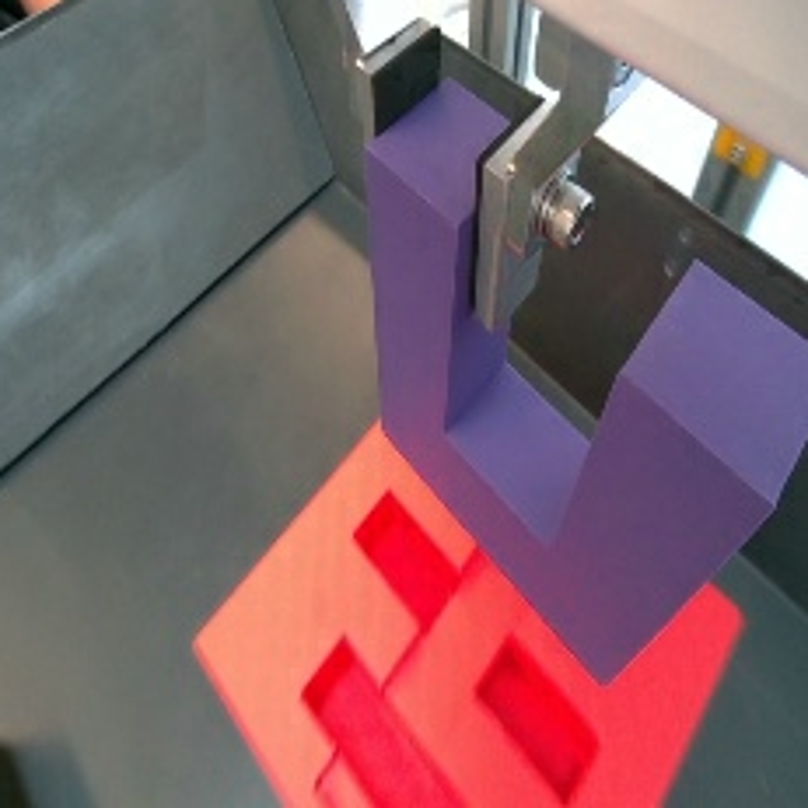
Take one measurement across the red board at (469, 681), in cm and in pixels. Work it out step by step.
True size ≈ 25.2 cm
Edges: (249, 577), (673, 778)
Size in the image = √((673 − 249)² + (778 − 577)²) = 469 px
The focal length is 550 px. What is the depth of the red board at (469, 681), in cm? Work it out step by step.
Depth = focal length × true size / size in the image = 550 × 25.2 / 469 = 29.6 cm
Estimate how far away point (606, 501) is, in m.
0.124
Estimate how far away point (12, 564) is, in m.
0.399
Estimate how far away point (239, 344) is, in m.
0.478
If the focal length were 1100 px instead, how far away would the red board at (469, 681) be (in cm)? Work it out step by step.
Depth = focal length × true size / size in the image = 1100 × 25.2 / 469 = 59.1 cm
